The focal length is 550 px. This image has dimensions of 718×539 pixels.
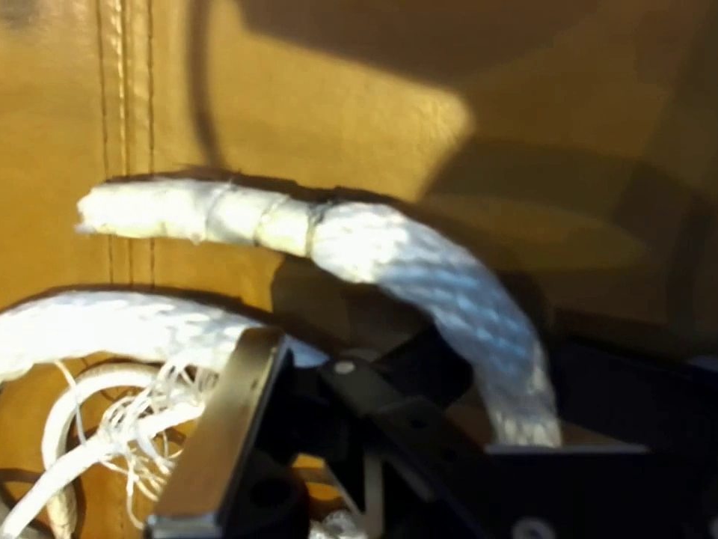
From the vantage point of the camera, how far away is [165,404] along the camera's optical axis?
0.163m

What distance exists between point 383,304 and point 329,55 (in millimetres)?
65

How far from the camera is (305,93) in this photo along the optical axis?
127mm

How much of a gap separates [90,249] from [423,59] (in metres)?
0.103

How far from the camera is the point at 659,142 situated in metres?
0.118

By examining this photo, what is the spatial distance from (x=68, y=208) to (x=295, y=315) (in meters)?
0.065

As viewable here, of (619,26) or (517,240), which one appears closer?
(619,26)

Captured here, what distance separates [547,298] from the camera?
0.138 meters

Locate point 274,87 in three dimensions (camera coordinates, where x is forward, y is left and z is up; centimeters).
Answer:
(12.7, 1.9, 4.2)

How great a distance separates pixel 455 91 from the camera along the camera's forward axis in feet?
0.399

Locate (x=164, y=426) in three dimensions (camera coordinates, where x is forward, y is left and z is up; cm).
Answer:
(16.3, 5.5, -4.5)

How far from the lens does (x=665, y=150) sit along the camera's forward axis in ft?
0.389

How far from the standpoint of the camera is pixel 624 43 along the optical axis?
0.365 ft

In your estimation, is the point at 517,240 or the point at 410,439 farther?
the point at 517,240

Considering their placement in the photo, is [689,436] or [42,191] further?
[42,191]

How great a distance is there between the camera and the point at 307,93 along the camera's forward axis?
0.127 metres

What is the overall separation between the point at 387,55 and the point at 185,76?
47mm

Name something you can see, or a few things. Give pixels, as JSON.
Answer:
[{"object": "thick white braided rope", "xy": [466, 308]}, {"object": "thinner cord", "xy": [88, 454]}]
